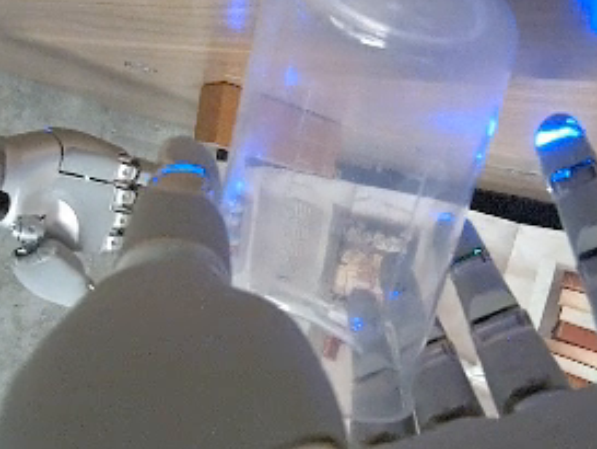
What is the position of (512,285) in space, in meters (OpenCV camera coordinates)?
(0.269, 0.071, 0.587)

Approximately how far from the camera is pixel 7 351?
0.835 meters

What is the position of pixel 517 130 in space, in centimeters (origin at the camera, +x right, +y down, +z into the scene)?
(11.6, -4.4, 25.8)

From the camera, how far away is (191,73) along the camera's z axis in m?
0.347

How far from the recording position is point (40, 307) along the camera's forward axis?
2.850 ft

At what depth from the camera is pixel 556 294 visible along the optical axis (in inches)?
22.09

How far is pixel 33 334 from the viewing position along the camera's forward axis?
867mm

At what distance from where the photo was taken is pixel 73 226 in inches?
16.22

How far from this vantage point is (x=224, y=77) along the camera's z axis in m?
0.333

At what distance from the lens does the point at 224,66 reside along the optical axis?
0.297 metres

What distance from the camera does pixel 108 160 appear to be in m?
0.419
